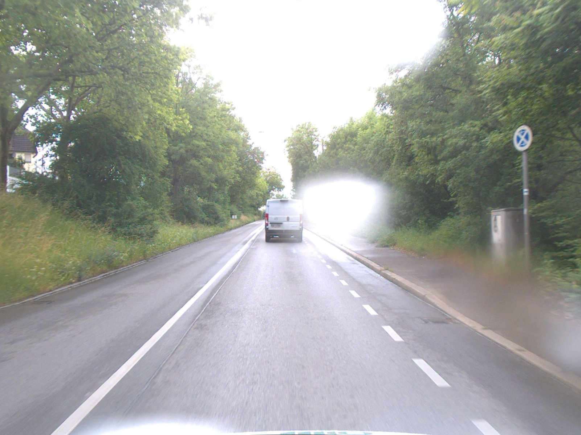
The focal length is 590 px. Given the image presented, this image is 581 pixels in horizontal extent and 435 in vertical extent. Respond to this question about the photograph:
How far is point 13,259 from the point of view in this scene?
13301 millimetres

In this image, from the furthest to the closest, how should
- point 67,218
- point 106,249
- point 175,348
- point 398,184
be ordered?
1. point 398,184
2. point 67,218
3. point 106,249
4. point 175,348

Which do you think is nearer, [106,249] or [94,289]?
[94,289]

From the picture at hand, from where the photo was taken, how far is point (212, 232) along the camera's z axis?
46085mm

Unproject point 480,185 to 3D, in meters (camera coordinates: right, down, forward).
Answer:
(4.91, -0.79, 15.07)

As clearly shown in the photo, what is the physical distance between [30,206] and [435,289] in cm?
1557

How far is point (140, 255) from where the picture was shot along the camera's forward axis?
21064mm

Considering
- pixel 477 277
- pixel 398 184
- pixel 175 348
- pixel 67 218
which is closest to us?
pixel 175 348

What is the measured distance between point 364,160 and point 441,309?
27.4 metres

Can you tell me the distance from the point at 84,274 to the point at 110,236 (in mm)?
7126

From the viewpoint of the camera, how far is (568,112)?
12.4 meters

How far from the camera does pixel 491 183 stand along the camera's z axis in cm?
1587

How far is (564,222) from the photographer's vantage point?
455 inches

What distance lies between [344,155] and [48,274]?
28.1 metres

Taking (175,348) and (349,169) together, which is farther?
(349,169)

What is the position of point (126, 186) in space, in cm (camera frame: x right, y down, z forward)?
(-704, -126, 2523)

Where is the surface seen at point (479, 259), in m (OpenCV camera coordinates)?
(5.11, 1.06, 15.79)

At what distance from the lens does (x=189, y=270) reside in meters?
17.7

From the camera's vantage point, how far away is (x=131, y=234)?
77.1ft

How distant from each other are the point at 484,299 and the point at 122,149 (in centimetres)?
1860

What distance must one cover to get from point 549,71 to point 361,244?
1715 cm

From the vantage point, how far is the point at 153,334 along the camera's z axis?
309 inches

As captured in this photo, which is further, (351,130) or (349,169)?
(351,130)
